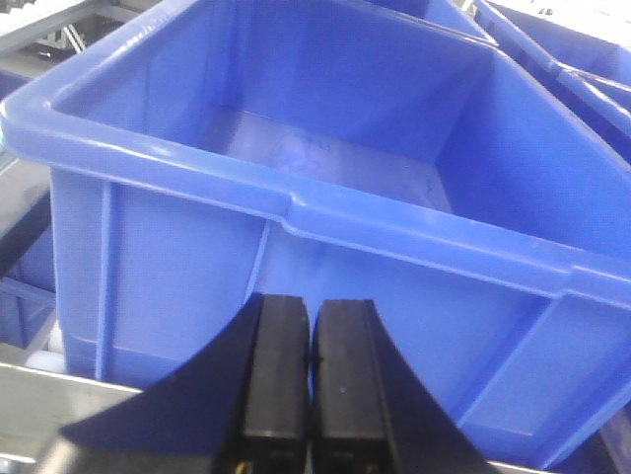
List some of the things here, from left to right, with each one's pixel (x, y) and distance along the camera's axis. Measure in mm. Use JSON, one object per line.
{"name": "blue plastic bin", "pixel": [203, 156], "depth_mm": 197}
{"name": "blue plastic bin", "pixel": [577, 53], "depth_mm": 847}

